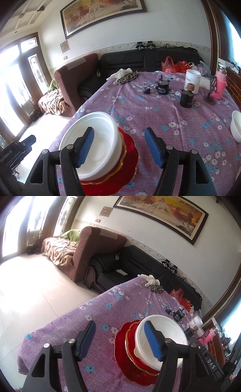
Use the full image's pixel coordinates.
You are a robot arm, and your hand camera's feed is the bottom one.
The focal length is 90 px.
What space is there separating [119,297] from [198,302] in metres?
1.68

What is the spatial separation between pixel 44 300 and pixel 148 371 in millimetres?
1327

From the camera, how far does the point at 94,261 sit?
1.25m

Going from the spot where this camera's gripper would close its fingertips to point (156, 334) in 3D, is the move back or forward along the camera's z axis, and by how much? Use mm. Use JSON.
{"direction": "back", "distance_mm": 47}

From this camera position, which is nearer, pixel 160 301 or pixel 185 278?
pixel 160 301

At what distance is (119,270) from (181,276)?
3.866 ft

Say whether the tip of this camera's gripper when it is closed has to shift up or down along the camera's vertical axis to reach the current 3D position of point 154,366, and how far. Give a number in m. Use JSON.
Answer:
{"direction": "down", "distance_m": 0.092}

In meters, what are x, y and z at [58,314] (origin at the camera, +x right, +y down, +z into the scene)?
(-0.735, 0.201, 0.918)

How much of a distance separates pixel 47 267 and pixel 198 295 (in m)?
2.98

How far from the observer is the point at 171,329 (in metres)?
0.22

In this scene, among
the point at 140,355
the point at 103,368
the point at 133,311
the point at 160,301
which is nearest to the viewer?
the point at 140,355

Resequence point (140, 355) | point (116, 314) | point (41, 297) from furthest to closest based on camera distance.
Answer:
point (41, 297) > point (116, 314) > point (140, 355)

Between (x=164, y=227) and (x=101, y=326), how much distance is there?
194.1 cm

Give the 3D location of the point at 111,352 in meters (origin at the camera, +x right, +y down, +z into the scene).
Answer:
(-0.022, 0.144, 0.214)

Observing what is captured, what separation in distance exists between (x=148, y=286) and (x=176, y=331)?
1.426 ft

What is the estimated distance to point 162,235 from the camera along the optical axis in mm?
1318

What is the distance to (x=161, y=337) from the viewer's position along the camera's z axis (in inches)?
3.05

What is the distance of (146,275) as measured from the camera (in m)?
1.50

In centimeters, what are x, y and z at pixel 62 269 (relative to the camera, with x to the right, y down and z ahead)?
(-107.0, -52.7, 141.3)

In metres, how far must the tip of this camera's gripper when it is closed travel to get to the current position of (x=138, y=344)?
0.07

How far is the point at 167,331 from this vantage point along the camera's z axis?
8.87 inches

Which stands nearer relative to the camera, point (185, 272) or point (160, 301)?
point (160, 301)

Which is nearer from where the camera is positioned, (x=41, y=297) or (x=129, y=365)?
(x=129, y=365)

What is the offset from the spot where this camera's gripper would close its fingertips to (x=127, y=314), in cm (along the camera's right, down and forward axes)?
(2.6, 2.8, 21.2)

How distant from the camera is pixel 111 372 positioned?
16.8 cm

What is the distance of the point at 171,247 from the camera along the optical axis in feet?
4.42

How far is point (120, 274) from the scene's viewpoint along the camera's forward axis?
1.46m
